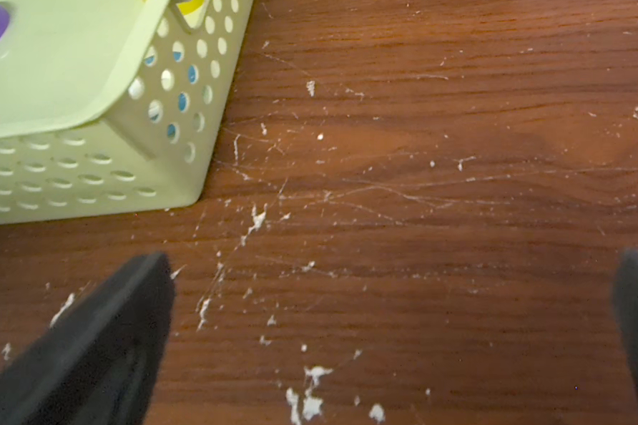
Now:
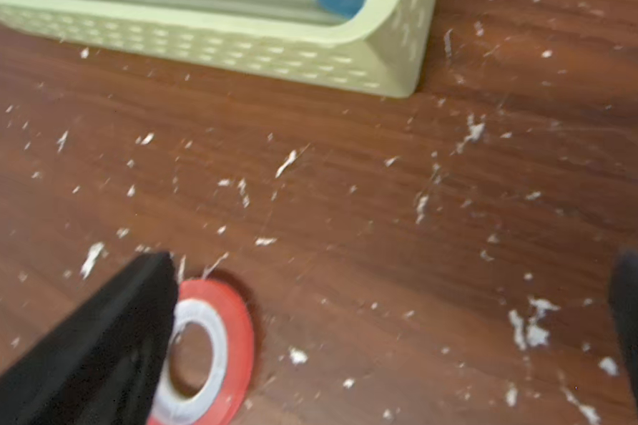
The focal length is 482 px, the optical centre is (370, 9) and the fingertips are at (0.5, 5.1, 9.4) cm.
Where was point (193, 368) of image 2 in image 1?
out of view
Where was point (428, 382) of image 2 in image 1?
out of view
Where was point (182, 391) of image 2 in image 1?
out of view
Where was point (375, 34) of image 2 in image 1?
[115, 112]
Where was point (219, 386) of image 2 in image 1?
out of view
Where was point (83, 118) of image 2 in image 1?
out of view
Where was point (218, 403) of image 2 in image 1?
out of view
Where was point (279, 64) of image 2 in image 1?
[51, 192]
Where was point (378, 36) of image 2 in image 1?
[121, 116]
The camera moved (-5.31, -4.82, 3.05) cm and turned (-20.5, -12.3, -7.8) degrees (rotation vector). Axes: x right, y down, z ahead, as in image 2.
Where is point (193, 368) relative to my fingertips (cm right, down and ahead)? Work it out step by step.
In image 1: out of view, so can't triangulate
Estimated depth ≈ 20.4 cm
Right of the camera ≈ -7.6 cm
Down from the camera ≈ 14.2 cm
Offset = (right, down, depth) - fingertips = (-7.6, 14.2, 20.4) - (0.5, 5.1, 9.4) = (-8.1, 9.1, 11.0) cm
Between the fingers? no
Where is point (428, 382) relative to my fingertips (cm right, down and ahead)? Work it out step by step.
In image 1: out of view, so can't triangulate
Estimated depth ≈ 17.9 cm
Right of the camera ≈ 2.1 cm
Down from the camera ≈ 12.9 cm
Offset = (right, down, depth) - fingertips = (2.1, 12.9, 17.9) - (0.5, 5.1, 9.4) = (1.6, 7.8, 8.5) cm
Between the fingers? no
